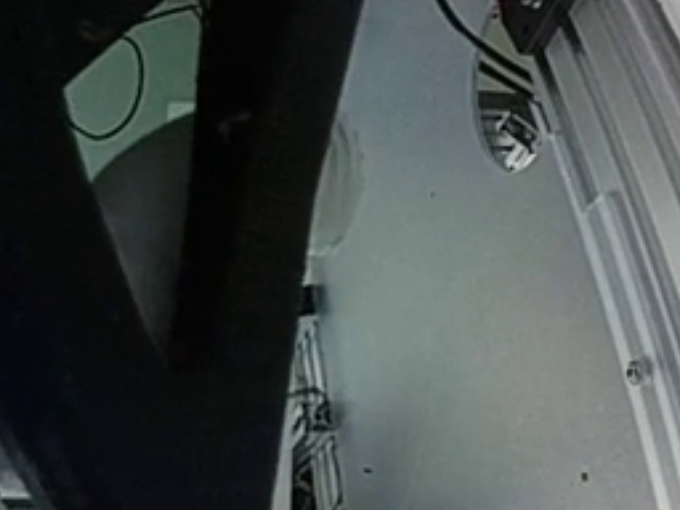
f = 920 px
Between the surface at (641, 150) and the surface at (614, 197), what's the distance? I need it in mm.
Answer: 28
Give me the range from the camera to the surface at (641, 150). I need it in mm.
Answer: 403
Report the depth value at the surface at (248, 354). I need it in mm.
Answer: 76
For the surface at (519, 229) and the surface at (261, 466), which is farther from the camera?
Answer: surface at (519, 229)
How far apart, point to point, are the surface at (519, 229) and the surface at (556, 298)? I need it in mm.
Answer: 52
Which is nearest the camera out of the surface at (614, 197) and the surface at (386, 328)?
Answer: surface at (614, 197)
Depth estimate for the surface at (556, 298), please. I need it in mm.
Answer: 472
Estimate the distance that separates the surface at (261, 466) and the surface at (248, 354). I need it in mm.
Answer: 9
